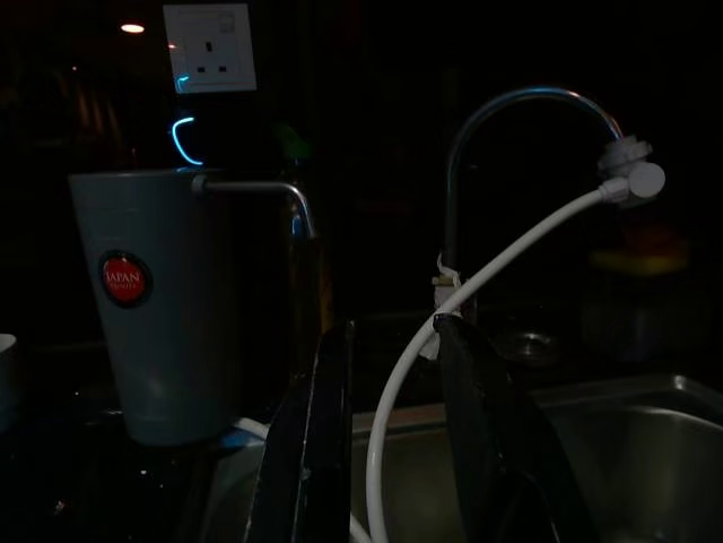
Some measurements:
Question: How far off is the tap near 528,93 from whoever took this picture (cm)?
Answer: approximately 42.0 cm

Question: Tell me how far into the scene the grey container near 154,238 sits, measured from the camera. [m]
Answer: approximately 0.361 m

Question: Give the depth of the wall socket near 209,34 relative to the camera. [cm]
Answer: approximately 46.0 cm

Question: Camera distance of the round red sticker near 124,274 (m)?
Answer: approximately 0.363 m

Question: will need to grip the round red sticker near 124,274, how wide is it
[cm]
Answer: approximately 3.9 cm

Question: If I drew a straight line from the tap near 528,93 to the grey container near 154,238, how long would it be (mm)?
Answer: approximately 349 mm

